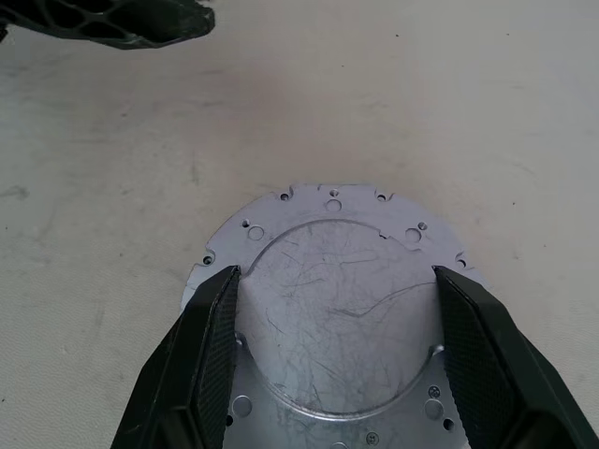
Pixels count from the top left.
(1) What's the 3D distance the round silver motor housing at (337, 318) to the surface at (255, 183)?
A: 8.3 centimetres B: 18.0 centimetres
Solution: A
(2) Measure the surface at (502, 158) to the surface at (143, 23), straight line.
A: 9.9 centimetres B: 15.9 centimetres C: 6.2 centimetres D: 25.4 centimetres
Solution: B
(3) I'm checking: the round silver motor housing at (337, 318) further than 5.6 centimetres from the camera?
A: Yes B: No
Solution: A
